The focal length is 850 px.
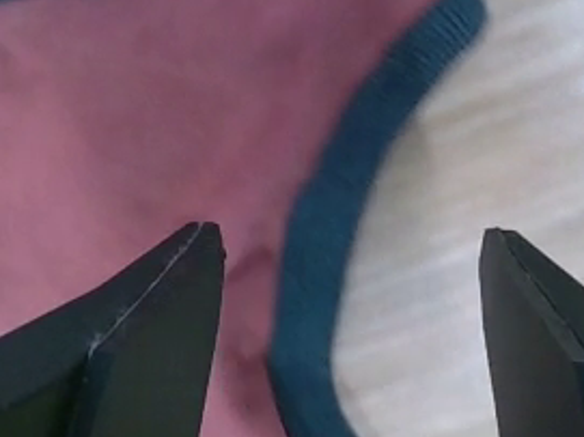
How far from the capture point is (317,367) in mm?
200

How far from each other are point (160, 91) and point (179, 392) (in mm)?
80

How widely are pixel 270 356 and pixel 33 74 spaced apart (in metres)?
0.082

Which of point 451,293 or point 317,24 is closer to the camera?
point 317,24

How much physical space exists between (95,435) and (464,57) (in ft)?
0.378

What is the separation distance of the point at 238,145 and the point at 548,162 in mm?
67

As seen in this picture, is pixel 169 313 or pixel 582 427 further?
pixel 169 313

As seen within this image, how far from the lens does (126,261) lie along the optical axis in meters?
0.196

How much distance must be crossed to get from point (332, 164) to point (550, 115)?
1.86 inches

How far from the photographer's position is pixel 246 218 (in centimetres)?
18.9

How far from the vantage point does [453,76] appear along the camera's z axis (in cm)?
17.2

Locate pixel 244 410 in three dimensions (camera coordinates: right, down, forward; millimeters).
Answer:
(-11, 45, 206)

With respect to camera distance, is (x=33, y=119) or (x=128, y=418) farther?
(x=33, y=119)

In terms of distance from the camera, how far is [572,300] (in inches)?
4.09

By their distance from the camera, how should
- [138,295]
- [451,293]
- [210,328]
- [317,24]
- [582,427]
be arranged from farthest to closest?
[451,293] → [317,24] → [210,328] → [138,295] → [582,427]

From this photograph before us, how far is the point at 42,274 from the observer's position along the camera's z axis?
0.655 ft

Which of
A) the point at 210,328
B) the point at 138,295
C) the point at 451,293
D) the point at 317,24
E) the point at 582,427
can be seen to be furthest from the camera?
the point at 451,293

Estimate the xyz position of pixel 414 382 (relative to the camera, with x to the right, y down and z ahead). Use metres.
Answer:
(0.029, 0.038, 0.201)

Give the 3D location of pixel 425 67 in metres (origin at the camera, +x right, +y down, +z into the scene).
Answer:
(0.028, -0.031, 0.171)

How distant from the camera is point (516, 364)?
0.373ft

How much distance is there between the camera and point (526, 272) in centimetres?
11.5

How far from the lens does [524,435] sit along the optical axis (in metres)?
0.109
